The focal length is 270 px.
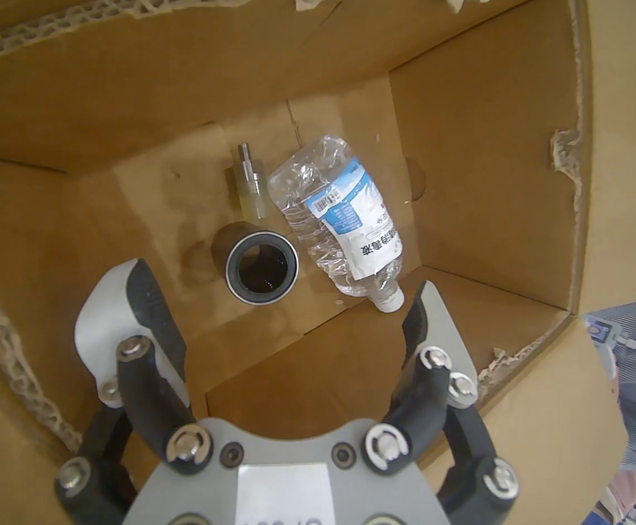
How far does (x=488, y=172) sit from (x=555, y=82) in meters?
0.073

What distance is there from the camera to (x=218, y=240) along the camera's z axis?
0.204m

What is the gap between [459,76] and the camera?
21.3cm

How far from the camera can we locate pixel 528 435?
0.175 metres

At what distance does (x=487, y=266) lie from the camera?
0.870 feet

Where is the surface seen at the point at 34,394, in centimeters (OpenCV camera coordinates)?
(-8.4, 3.9, 6.6)

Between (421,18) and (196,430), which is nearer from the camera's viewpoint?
(196,430)

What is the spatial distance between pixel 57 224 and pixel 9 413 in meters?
0.106

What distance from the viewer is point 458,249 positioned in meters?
0.286

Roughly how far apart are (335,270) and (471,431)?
7.01 inches

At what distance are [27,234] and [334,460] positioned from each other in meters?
0.140

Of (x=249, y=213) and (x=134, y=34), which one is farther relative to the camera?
(x=249, y=213)

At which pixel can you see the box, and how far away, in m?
[485,174], 0.230 m

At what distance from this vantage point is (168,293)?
21.5cm

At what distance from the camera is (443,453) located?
157 millimetres

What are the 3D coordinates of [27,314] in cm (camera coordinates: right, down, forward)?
(-9.8, 1.7, 7.6)

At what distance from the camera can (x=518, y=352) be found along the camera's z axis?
0.650ft

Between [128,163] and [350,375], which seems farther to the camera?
[350,375]
